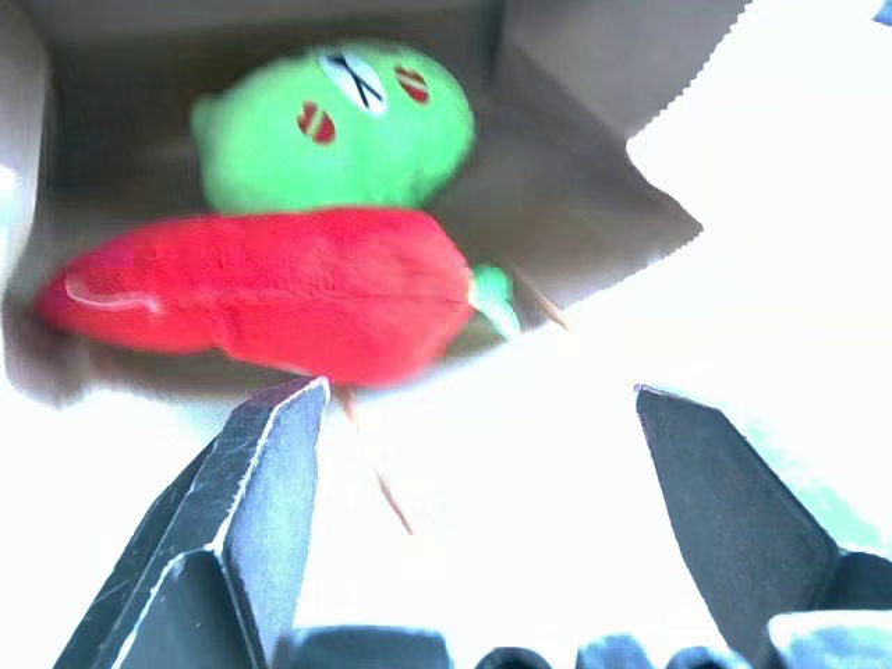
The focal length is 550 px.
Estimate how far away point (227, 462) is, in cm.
7.0
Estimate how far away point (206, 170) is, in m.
0.201
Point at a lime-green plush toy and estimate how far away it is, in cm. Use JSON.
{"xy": [343, 131], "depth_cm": 20.4}
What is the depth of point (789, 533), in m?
0.065
